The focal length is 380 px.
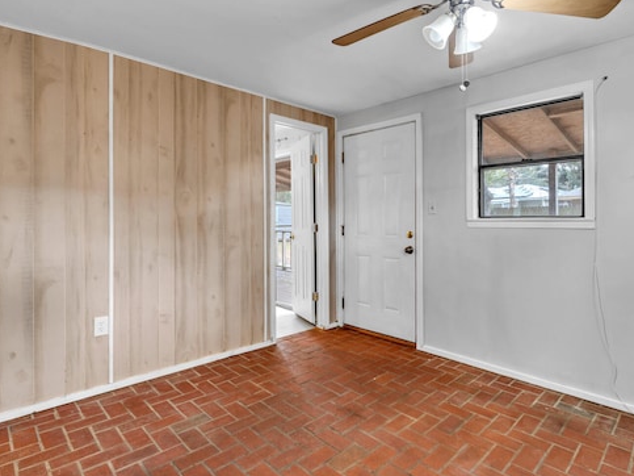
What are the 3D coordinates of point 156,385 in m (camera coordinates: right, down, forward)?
(-1.16, 1.08, 2.96)

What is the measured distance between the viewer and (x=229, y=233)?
3462 millimetres

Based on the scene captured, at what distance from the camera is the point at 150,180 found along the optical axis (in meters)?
3.02

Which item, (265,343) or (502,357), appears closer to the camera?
(502,357)

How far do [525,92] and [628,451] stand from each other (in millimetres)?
2360

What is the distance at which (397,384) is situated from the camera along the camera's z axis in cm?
280

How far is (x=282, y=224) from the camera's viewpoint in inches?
323

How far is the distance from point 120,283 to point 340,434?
6.18ft

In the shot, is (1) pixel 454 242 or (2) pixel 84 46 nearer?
(2) pixel 84 46

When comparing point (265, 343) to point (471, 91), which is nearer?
point (471, 91)

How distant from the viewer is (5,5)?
2221 millimetres

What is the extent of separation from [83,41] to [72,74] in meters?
0.23

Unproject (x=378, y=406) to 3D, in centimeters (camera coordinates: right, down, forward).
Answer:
(42, 110, 249)

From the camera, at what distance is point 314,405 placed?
2551 millimetres

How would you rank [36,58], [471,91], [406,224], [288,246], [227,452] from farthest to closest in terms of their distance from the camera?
[288,246] → [406,224] → [471,91] → [36,58] → [227,452]

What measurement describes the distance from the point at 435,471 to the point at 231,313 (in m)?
2.17

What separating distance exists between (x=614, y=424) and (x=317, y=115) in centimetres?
360

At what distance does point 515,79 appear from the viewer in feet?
8.96

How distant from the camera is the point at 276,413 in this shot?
2.48 meters

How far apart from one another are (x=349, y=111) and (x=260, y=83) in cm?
113

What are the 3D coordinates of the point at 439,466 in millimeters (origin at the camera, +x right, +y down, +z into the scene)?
(620, 1140, 1892)

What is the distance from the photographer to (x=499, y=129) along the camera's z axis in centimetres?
292

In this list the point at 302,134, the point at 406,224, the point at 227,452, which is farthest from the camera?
the point at 302,134
